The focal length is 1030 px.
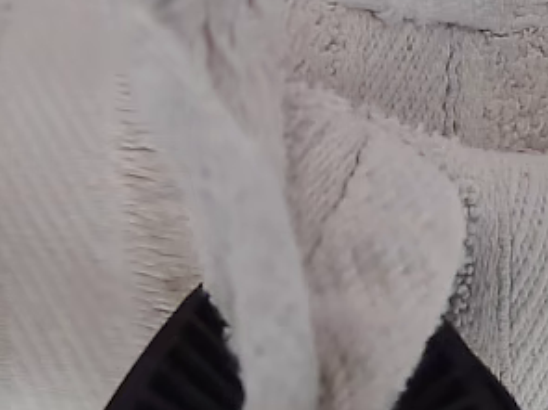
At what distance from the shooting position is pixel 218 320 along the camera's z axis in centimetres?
13.0

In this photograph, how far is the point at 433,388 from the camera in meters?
0.12

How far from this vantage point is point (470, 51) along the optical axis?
169mm

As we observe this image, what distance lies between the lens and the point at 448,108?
0.17m

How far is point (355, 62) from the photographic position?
169 mm

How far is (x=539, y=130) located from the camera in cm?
16.9

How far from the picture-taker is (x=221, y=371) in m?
0.12

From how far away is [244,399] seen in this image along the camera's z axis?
121 mm
